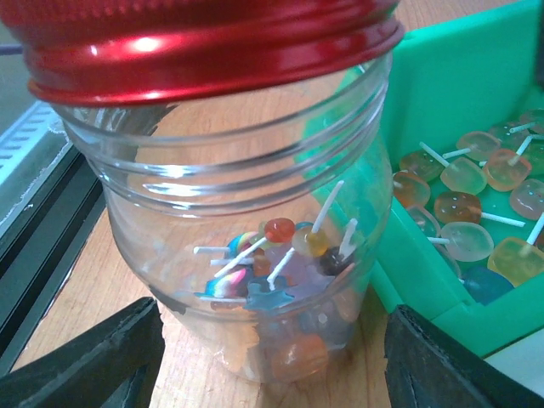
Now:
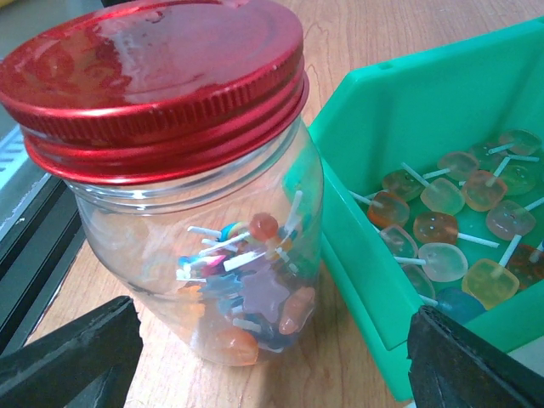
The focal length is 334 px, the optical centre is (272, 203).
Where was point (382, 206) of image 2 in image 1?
[402, 187]
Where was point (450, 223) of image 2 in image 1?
[472, 203]
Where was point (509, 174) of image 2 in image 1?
[532, 153]
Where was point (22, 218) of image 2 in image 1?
[30, 204]
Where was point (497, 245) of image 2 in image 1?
[523, 224]
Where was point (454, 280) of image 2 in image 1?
[479, 259]
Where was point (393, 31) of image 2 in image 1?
[404, 17]
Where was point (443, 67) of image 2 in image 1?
[467, 38]
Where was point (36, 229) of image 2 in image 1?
[44, 215]
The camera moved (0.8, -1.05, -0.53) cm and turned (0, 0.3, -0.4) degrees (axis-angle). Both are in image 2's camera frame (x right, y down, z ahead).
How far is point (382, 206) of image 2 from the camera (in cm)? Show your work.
Match in image 1: (402, 187)
Lens distortion: small
With the camera's turn undone = (402, 187) rotated by (0, -0.3, 0.4) degrees = (400, 188)
Disparity in x = 400 - 382 = 18 px
Pixels from centre = 400 - 272 = 128 px
Depth = (focal length * move right - pixels from centre * move ahead) / disparity = (334 * 0.8 - 128 * (-0.53)) / 18 = (267.2 - (-67.84)) / 18 = 335.04 / 18 = 18.6 cm
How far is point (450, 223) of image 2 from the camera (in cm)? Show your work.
Match in image 1: (472, 203)
Lens distortion: small
With the camera's turn undone = (472, 203) rotated by (0, -0.3, 0.4) degrees = (470, 204)
Disparity in x = 470 - 450 = 20 px
Pixels from centre = 470 - 272 = 198 px
Depth = (focal length * move right - pixels from centre * move ahead) / disparity = (334 * 0.8 - 198 * (-0.53)) / 20 = (267.2 - (-104.94)) / 20 = 372.14 / 20 = 18.6 cm
